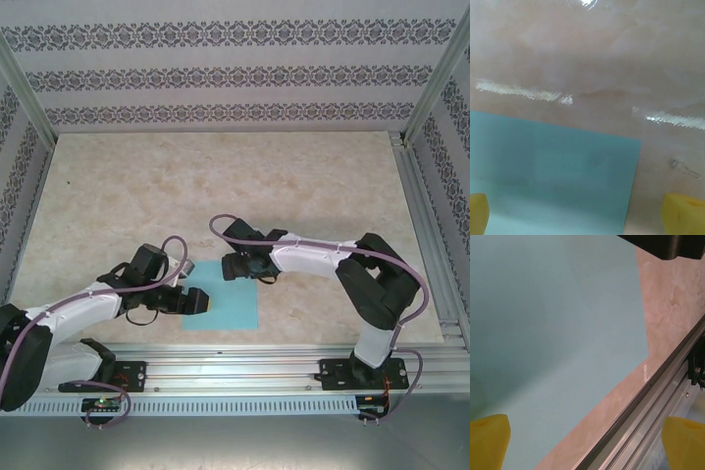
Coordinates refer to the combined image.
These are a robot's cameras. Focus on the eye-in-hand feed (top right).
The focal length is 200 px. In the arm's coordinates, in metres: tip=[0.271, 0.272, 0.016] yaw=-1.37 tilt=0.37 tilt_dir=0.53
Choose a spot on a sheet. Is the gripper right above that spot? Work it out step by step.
Sheet: pixel (538, 176)
Spot straight below the gripper: (577, 194)
Error right in the picture ≈ -0.020 m
Error up in the picture ≈ 0.009 m
Picture right, in the arm's axes = (cos(yaw), sin(yaw)) = (cos(-1.37), sin(-1.37)) = (0.199, -0.980)
Picture up, in the arm's axes = (-sin(yaw), cos(yaw)) = (0.980, 0.199)
Move = error right · picture right + error up · picture up = -0.020 · (0.199, -0.980) + 0.009 · (0.980, 0.199) = (0.005, 0.021) m
Target = tip + move = (0.271, 0.272) + (0.005, 0.021) = (0.276, 0.293) m
Length of the move = √(0.005² + 0.021²) = 0.022 m
Lined up (within 0.02 m)? 0.022 ≥ 0.02, so no
